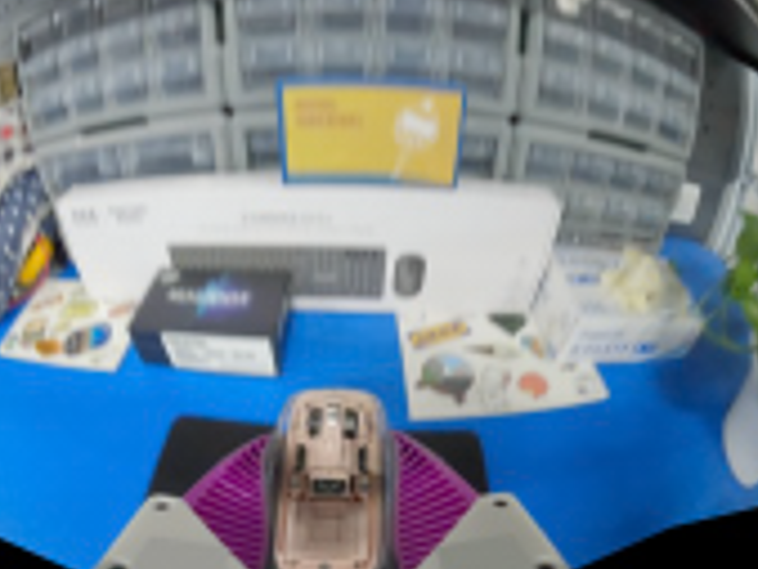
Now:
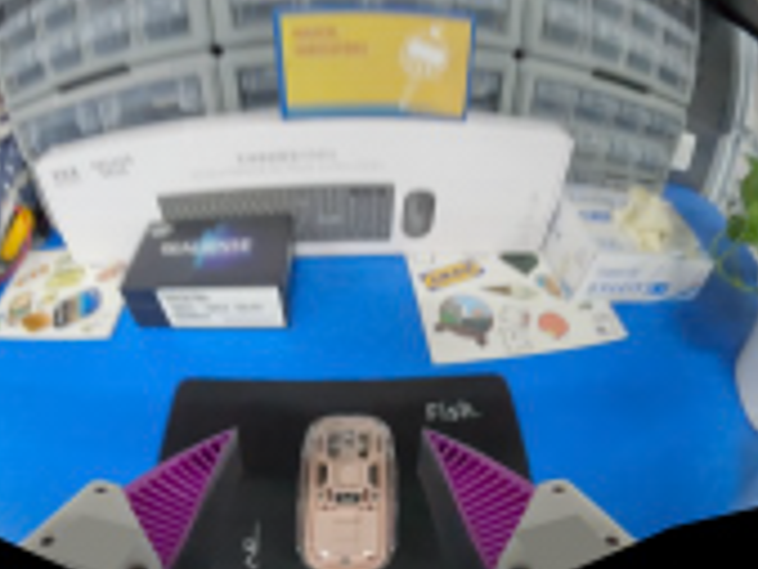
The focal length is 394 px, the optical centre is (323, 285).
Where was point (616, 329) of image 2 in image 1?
[598, 389]
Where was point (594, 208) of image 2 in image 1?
[583, 270]
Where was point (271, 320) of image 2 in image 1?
[262, 368]
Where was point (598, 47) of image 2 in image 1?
[595, 107]
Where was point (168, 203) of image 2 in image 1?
[177, 252]
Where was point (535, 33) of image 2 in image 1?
[531, 97]
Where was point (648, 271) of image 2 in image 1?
[634, 332]
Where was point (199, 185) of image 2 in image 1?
[206, 239]
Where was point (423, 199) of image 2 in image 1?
[414, 262]
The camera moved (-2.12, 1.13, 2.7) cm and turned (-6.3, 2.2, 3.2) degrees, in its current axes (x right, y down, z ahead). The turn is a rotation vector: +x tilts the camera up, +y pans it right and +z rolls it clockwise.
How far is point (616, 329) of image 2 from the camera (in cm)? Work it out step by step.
Match in image 1: (598, 389)
Lens distortion: too large to triangulate
Depth by eye ≈ 30.4 cm
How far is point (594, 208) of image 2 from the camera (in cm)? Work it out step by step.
Match in image 1: (583, 270)
Lens distortion: too large to triangulate
Depth by eye ≈ 33.0 cm
